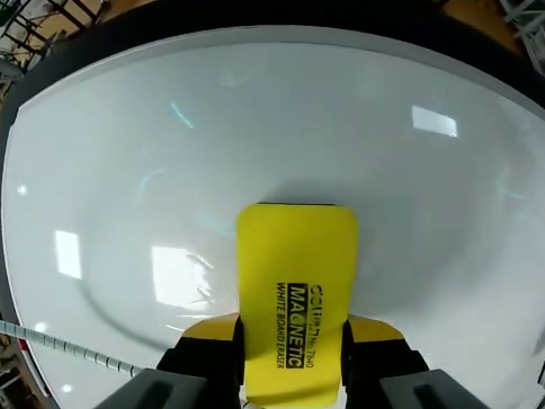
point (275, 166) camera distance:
12.1 cm
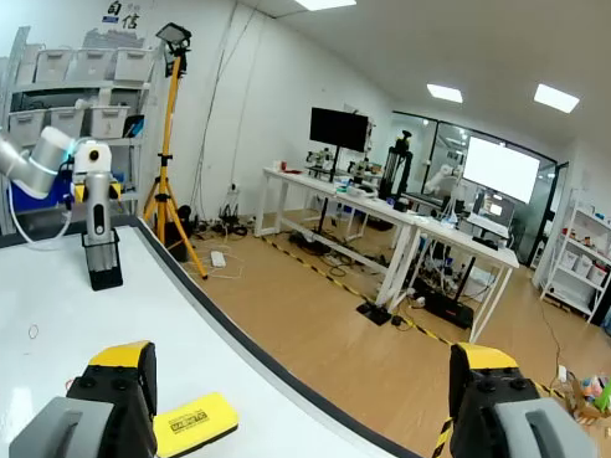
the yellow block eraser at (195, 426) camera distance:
20.4 cm
